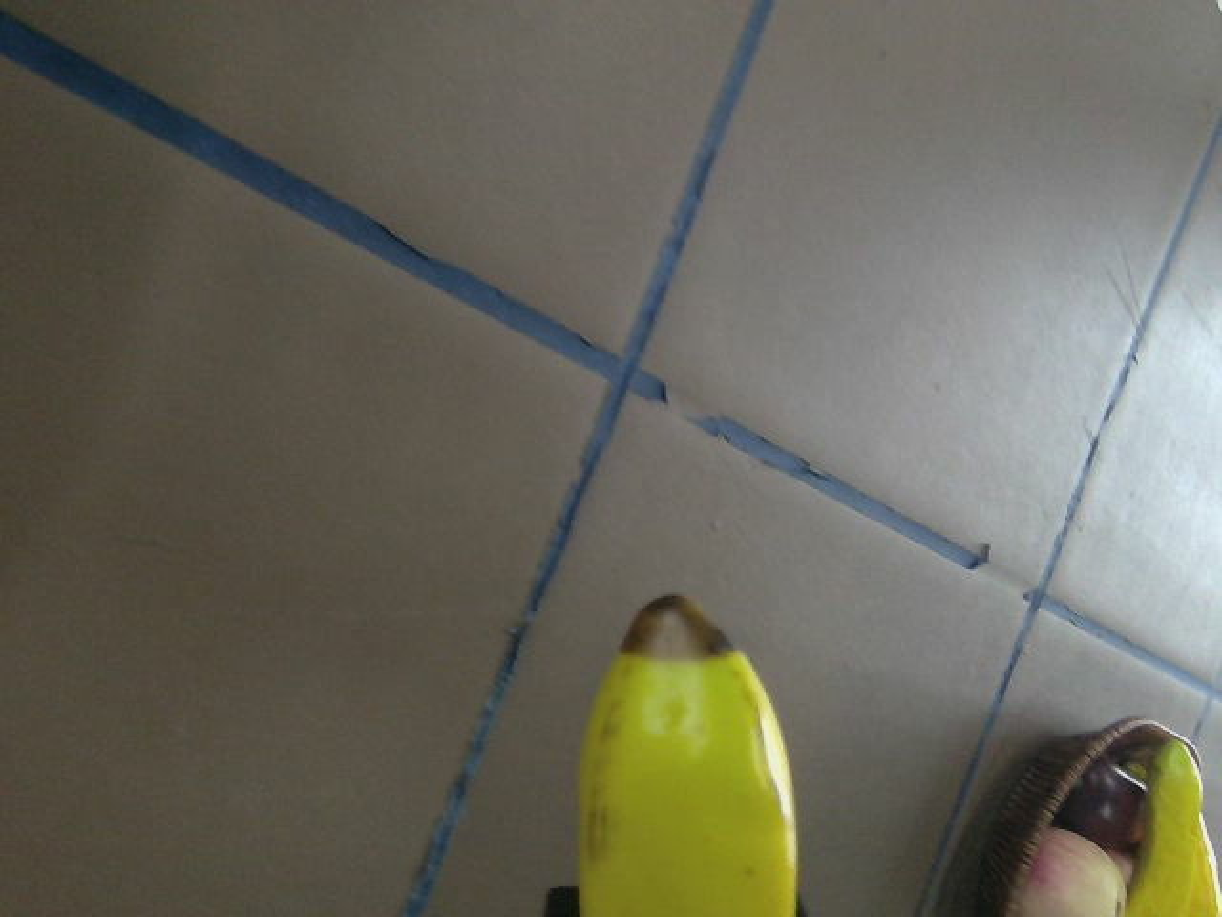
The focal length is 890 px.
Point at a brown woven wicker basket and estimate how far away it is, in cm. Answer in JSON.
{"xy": [1131, 740], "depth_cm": 63.2}
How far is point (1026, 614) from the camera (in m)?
0.59
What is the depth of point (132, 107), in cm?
24.3
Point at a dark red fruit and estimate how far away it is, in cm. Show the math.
Position in the image: (1100, 810)
Opposite edges: (1076, 789), (1143, 823)
Apparent size = √((1143 − 1076)² + (823 − 789)²) = 75 px
True size ≈ 5.3 cm
Depth = focal length × true size ÷ apparent size = 890 × 5.3 ÷ 75 = 62.9 cm
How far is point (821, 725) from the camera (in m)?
0.48
